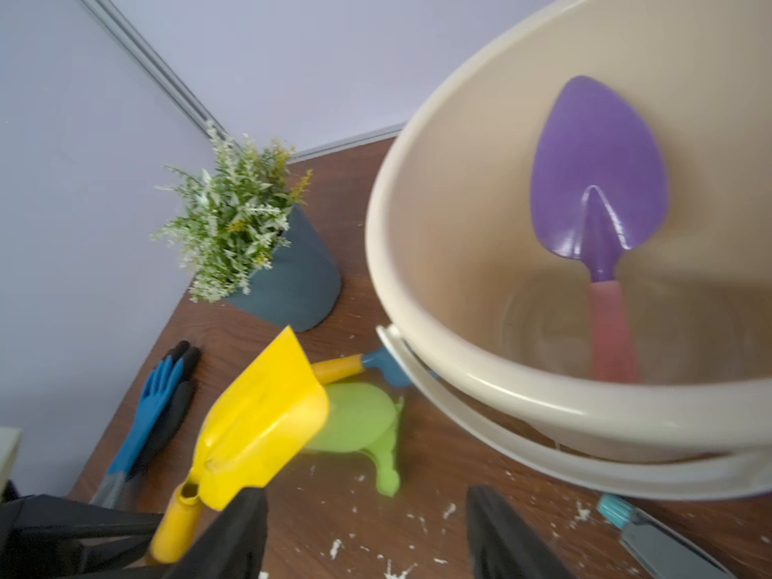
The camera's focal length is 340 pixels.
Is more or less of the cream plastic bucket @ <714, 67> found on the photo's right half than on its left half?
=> more
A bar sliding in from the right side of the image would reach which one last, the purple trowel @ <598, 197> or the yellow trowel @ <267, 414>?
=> the yellow trowel
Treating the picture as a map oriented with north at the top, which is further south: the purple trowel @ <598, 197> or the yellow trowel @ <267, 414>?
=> the yellow trowel
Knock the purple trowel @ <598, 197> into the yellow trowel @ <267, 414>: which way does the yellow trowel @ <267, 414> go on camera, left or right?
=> left
